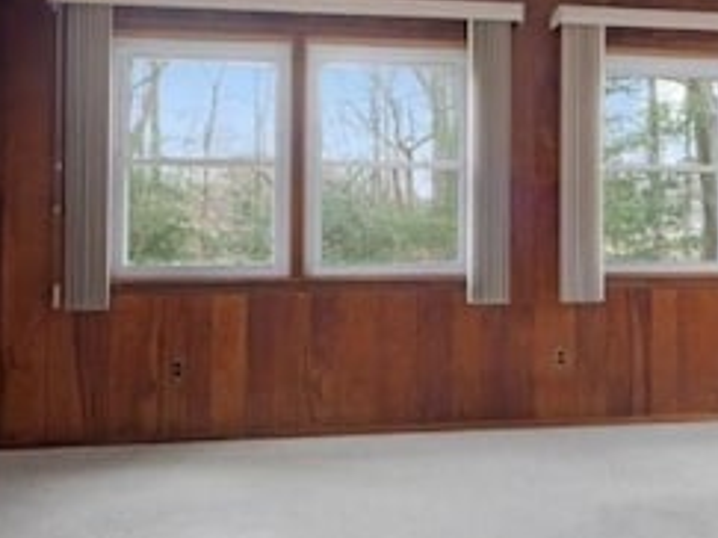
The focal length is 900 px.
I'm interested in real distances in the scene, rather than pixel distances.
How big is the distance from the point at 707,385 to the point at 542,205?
55.1 inches

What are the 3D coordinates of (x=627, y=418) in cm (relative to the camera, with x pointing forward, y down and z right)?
(488, 83, 151)

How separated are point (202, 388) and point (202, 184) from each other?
1.05 meters

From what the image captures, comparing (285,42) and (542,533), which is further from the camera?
(285,42)

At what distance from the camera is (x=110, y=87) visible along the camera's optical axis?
4.70m

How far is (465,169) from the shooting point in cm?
483

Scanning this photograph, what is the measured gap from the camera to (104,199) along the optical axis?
4709 mm

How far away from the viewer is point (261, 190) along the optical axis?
4897 mm

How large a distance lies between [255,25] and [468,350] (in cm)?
205

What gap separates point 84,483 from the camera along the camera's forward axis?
4.19 m

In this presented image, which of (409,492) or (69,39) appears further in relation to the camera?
(69,39)

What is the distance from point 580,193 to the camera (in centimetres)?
471

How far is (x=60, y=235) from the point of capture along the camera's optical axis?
474 centimetres

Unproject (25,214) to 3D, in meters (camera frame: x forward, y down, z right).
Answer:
(4.78, -0.29, -1.61)

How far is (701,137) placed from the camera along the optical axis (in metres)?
4.90

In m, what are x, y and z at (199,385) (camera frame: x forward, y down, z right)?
(4.84, 0.58, -0.77)

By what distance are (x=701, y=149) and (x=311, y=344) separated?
2.45 metres

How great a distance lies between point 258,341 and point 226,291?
31 centimetres

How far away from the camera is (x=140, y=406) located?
485 centimetres

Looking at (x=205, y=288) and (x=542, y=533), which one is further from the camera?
(x=205, y=288)

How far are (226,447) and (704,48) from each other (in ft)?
11.0
